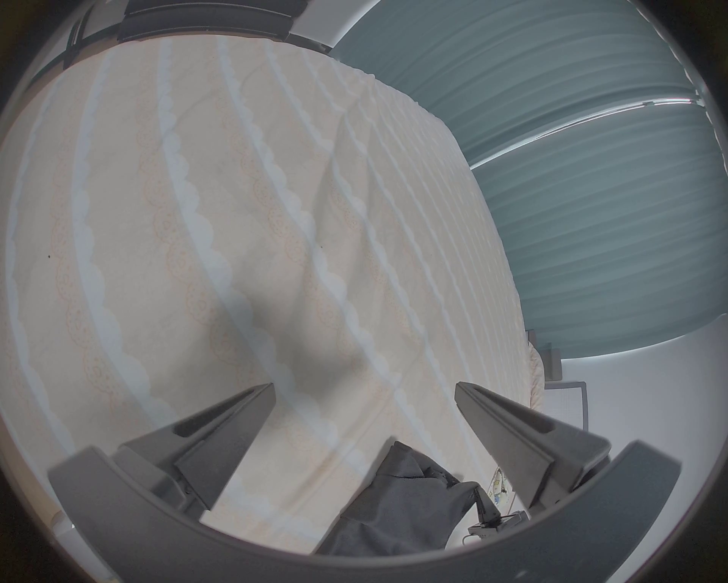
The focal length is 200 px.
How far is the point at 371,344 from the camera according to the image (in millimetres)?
175

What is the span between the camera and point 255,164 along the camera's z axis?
0.127m

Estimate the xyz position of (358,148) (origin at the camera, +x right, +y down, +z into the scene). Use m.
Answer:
(-0.006, -0.186, 0.220)

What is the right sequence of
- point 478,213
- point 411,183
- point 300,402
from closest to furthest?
point 300,402, point 411,183, point 478,213

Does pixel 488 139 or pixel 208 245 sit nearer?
pixel 208 245

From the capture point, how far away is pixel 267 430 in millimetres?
102

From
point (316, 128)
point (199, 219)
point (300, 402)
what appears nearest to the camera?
point (199, 219)

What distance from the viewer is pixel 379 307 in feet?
0.623

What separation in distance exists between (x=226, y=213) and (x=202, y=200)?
1.9 centimetres

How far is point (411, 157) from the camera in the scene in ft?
1.093

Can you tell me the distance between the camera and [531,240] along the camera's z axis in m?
1.045

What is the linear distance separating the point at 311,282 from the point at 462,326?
0.917ft

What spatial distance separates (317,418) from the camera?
4.98 inches

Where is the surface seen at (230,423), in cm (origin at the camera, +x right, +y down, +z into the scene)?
(-4.8, 4.7, 5.4)

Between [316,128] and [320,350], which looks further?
[316,128]

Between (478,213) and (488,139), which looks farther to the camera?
(488,139)

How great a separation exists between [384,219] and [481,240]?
19.52 inches

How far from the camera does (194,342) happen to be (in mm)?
87

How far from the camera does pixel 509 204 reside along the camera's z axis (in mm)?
1032

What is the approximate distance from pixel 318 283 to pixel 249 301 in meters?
0.053

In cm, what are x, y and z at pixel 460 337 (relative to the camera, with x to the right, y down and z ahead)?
(16.4, 7.7, 30.7)

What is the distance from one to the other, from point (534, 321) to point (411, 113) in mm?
1742

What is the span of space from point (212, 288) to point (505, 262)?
1.147m
